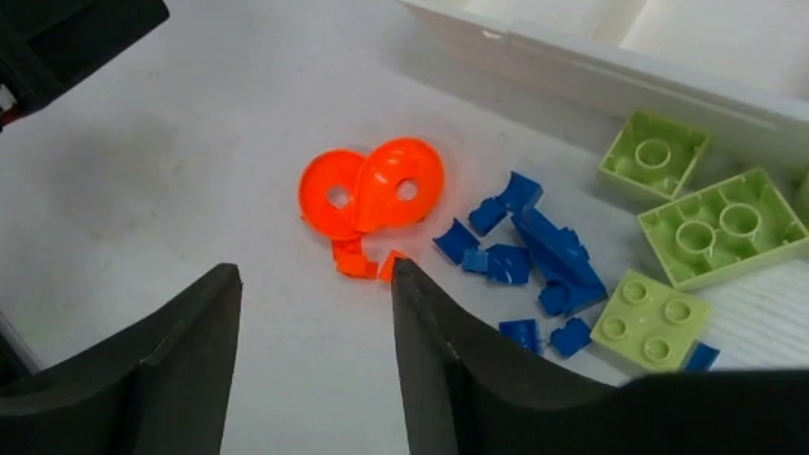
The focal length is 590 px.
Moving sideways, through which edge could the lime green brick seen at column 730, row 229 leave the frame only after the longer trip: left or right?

left

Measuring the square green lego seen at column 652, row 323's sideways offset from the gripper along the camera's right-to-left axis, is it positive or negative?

negative

